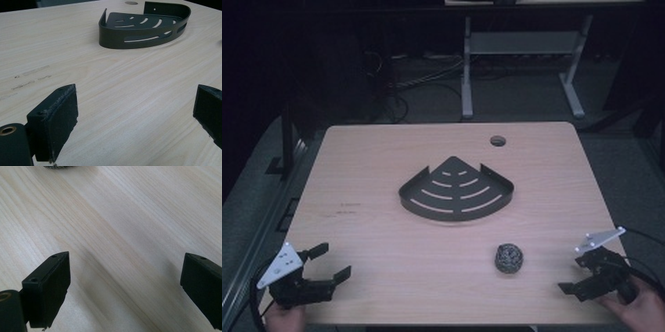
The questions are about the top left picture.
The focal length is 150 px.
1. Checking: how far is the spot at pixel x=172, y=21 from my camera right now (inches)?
17
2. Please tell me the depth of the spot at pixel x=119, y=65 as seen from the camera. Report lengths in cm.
26
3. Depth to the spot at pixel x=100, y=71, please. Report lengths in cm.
25
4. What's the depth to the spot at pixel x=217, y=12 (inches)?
19
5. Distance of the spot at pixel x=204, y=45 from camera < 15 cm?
no
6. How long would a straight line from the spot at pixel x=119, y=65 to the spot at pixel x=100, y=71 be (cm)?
4
